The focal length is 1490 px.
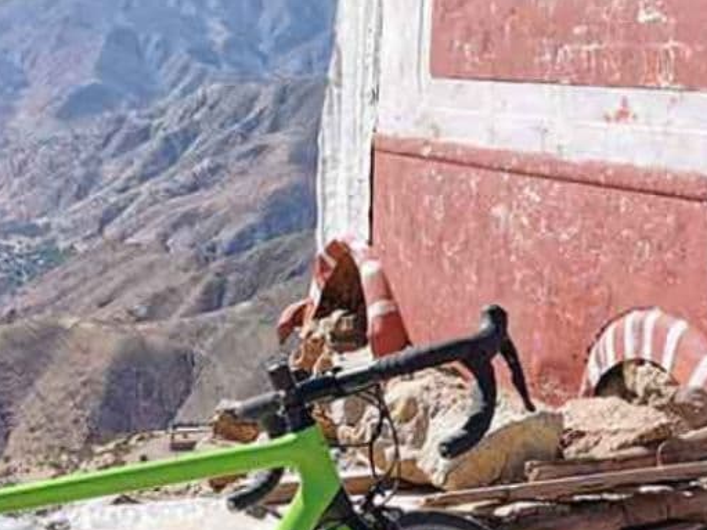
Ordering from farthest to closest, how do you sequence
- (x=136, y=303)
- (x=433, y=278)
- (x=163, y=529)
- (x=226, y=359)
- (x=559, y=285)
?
(x=136, y=303), (x=226, y=359), (x=433, y=278), (x=559, y=285), (x=163, y=529)

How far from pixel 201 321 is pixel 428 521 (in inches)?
1947

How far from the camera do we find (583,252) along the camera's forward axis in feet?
16.4

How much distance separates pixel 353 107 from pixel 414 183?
938mm

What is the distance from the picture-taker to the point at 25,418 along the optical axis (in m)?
42.4

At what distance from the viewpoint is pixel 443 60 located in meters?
6.04

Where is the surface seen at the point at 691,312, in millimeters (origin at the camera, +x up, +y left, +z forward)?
(-136, -992, 4454)

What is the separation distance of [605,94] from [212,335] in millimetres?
44419

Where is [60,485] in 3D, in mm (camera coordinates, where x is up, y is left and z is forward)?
(-368, 492, 2497)

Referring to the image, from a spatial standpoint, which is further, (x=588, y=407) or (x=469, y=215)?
(x=469, y=215)

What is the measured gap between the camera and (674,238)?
14.7ft

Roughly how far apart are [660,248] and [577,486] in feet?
3.43

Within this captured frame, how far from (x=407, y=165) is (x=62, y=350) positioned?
136 feet

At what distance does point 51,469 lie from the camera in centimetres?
1185

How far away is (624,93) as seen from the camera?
4704 millimetres

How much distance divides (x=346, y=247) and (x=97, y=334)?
1635 inches

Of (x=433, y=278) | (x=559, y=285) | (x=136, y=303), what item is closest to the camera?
(x=559, y=285)

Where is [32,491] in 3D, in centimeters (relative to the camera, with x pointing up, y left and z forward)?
(-38, 54, 248)

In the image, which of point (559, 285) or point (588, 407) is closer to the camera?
point (588, 407)

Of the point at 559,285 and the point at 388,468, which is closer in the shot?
the point at 388,468

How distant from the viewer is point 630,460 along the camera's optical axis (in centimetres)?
393

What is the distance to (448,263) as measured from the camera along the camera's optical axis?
6045mm

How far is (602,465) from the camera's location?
3894 mm
